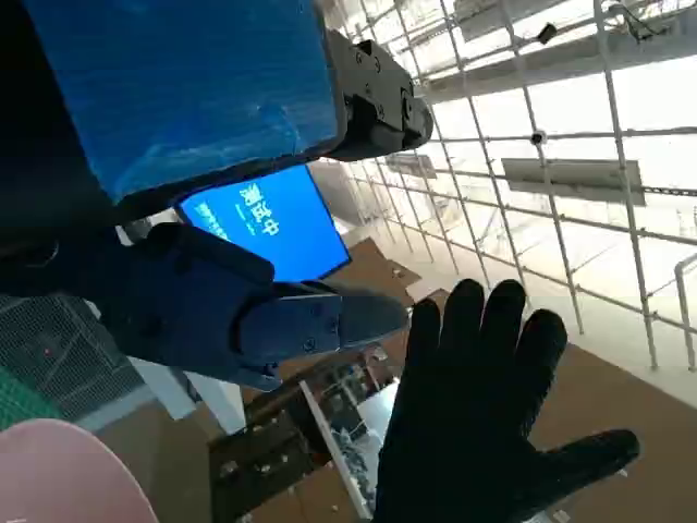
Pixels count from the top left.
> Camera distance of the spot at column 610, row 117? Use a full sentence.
The spot at column 610, row 117 has a depth from the camera of 260.9 cm.
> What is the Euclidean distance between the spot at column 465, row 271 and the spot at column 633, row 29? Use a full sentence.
The actual distance between the spot at column 465, row 271 and the spot at column 633, row 29 is close to 302.6 cm.
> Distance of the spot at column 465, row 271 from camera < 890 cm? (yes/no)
yes
